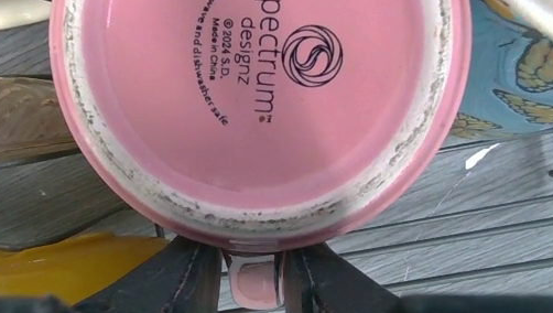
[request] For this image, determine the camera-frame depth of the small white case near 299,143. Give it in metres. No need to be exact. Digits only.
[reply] Not in this picture
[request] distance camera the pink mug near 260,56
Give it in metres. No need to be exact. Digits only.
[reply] 0.10
